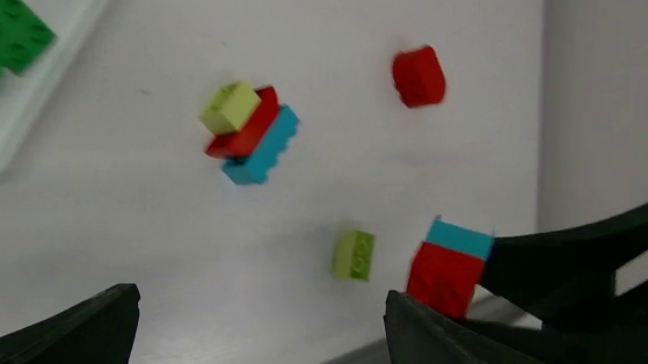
If the arm must grab whichever item is horizontally nearer the left edge of the image, which does it take, the lime brick seen at (232, 106) or the red lego seen at (417, 68)?
Answer:
The lime brick.
Listing the red lego seen at (417, 68) and the teal lego seen at (252, 169) by position from left to right, someone accidentally reversed the order. Which ended up last, the red lego seen at (417, 68) or the teal lego seen at (252, 169)?
Answer:
The teal lego.
